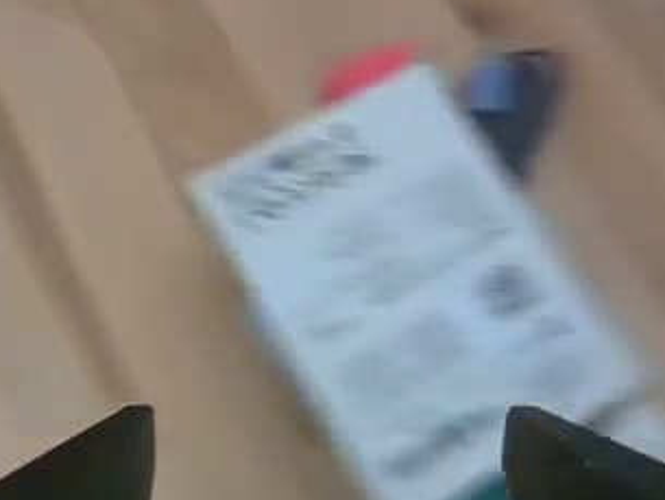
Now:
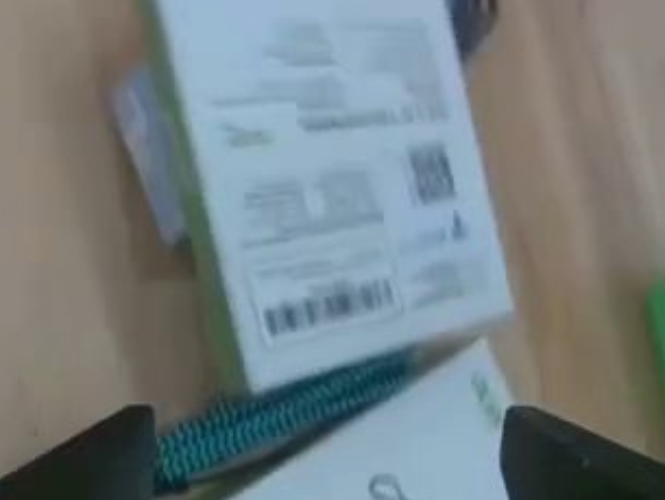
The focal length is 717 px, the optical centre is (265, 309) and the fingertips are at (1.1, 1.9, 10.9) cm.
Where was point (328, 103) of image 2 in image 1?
[391, 274]
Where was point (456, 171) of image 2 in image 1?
[535, 277]
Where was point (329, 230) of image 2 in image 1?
[426, 378]
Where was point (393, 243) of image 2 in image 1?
[488, 365]
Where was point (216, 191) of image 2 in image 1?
[319, 382]
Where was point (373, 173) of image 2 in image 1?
[450, 313]
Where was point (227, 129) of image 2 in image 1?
[311, 333]
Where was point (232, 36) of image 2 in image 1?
[296, 256]
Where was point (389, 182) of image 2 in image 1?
[466, 314]
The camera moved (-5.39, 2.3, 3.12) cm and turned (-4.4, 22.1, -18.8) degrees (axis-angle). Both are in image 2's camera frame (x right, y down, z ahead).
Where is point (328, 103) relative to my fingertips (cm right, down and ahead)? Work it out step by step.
Match in image 1: (391, 274)
Lens distortion: small
With the camera's turn undone = (391, 274) rotated by (4.4, -22.1, 18.8) degrees = (130, 216)
Parallax in x = 130 − 328 = -198 px
Pixels from centre = 130 − 265 = -135 px
Depth = (focal length × move right − pixels from centre × move ahead) / parallax = (717 × (-5.39) − (-135) × 3.12) / (-198) = (-3864.63 − (-421.2)) / (-198) = -3443.43 / (-198) = 17.4 cm
Right of the camera = (x − centre x) × depth / focal length = (328 − 265) × 17.4 / 717 = 1.5 cm
Down from the camera = (y − centre y) × depth / focal length = (103 − 309) × 17.4 / 717 = -5.0 cm
Offset = (right, down, depth) − fingertips = (1.5, -5.0, 17.4) − (1.1, 1.9, 10.9) = (0.4, -6.9, 6.5) cm
Between the fingers? no
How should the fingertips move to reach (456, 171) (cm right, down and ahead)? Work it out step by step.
Match in image 1: (535, 277)
Lens distortion: small
With the camera's turn undone = (535, 277) rotated by (4.4, -22.1, 18.8) degrees = (256, 265)
Parallax in x = 256 − 456 = -200 px
Pixels from centre = 256 − 265 = -9 px
Depth = (focal length × move right − pixels from centre × move ahead) / parallax = (717 × (-5.39) − (-9) × 3.12) / (-200) = (-3864.63 − (-28.08)) / (-200) = -3836.55 / (-200) = 19.2 cm
Right of the camera = (x − centre x) × depth / focal length = (456 − 265) × 19.2 / 717 = 5.1 cm
Down from the camera = (y − centre y) × depth / focal length = (171 − 309) × 19.2 / 717 = -3.7 cm
Offset = (right, down, depth) − fingertips = (5.1, -3.7, 19.2) − (1.1, 1.9, 10.9) = (4.0, -5.6, 8.3) cm
Between the fingers? no
